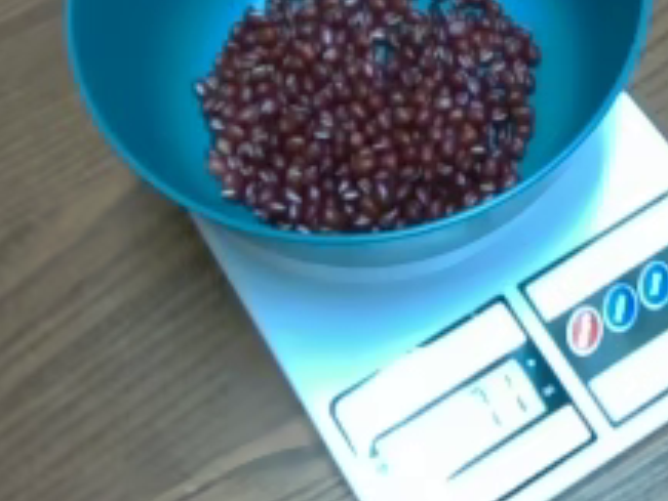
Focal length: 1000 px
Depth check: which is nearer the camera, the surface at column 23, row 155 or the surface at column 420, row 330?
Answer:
The nearer one is the surface at column 420, row 330.
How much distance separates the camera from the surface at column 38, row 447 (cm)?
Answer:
That's 35.6 centimetres.
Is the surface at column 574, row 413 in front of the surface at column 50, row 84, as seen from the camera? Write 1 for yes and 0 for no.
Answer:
1
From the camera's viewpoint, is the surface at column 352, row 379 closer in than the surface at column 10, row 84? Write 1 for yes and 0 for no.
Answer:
1
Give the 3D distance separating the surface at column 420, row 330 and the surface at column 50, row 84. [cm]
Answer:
Around 19.0 centimetres, point to point.
